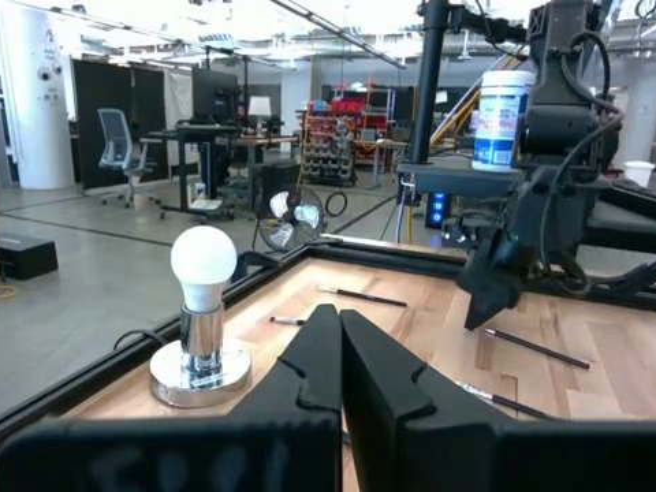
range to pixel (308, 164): 3773 mm.
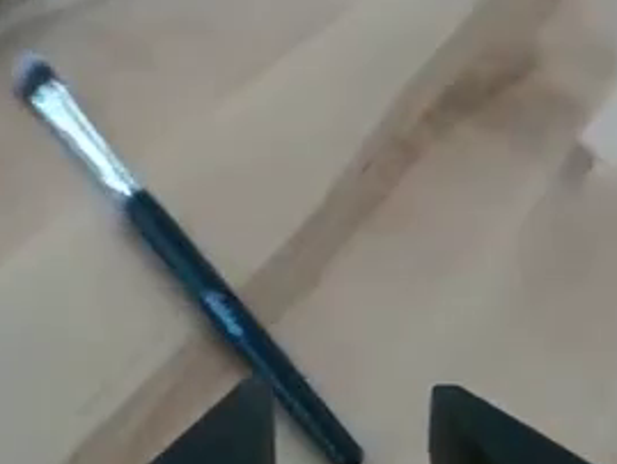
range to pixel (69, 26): 219 mm.
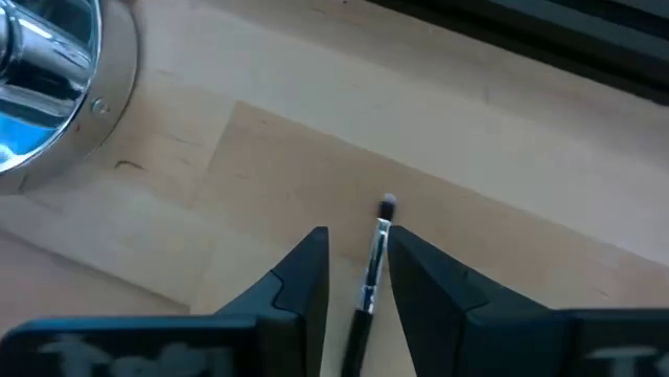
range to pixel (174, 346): 33 mm.
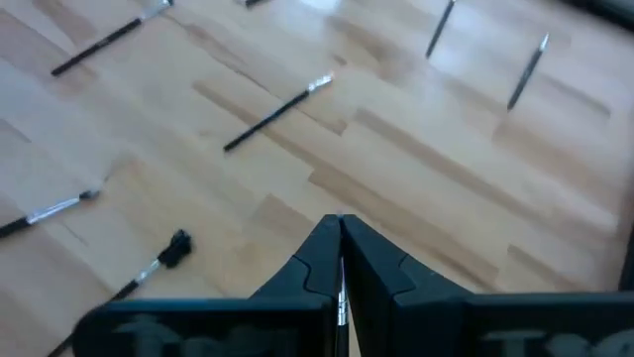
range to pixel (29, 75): 319 mm.
